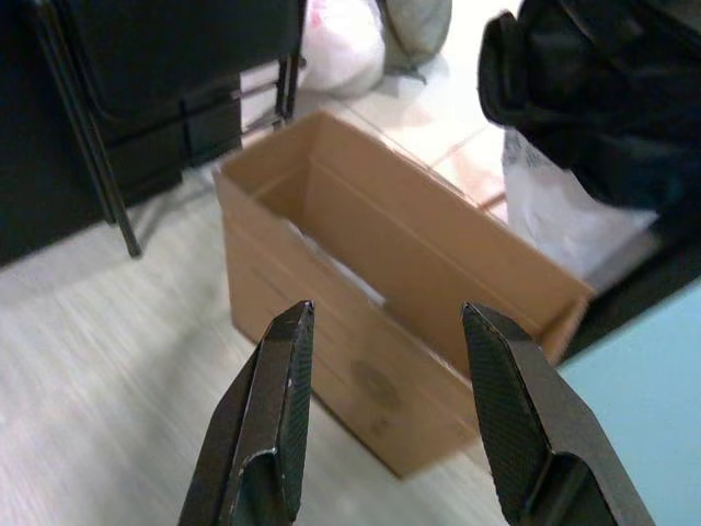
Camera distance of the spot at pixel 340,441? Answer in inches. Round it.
29 inches
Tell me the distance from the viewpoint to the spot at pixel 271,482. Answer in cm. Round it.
7 centimeters
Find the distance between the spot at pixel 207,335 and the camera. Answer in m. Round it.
0.81 meters
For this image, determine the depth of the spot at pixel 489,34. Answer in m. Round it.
0.72 meters
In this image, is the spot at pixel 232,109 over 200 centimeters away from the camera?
no
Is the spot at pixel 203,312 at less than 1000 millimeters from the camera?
yes
